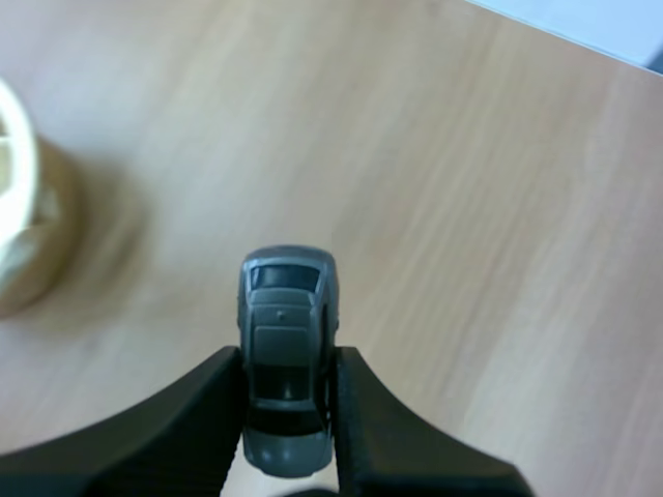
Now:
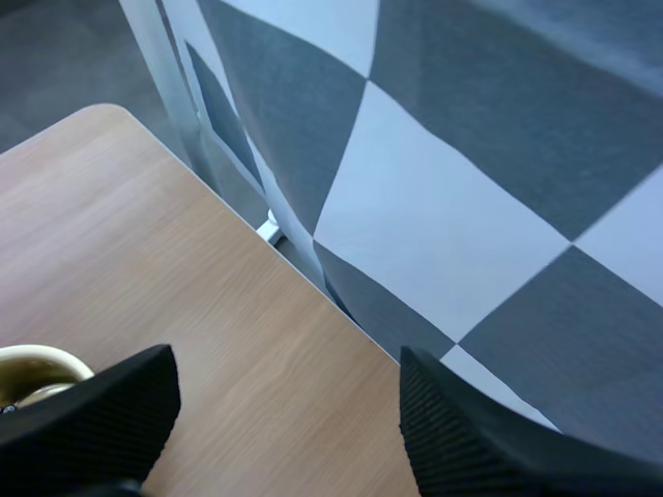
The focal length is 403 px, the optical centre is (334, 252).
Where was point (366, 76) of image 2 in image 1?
out of view
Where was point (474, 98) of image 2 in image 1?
out of view
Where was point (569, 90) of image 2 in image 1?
out of view
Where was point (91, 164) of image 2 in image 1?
out of view
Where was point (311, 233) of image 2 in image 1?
out of view
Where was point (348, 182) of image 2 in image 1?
out of view
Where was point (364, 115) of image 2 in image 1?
out of view
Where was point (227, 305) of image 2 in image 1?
out of view
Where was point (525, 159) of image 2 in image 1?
out of view
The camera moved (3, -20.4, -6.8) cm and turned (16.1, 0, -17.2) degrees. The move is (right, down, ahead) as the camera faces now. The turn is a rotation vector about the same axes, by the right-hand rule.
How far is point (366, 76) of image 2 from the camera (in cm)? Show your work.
In image 1: out of view, so can't triangulate
Estimated depth: about 24.1 cm
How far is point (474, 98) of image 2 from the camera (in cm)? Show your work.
In image 1: out of view, so can't triangulate
Estimated depth: about 19.7 cm
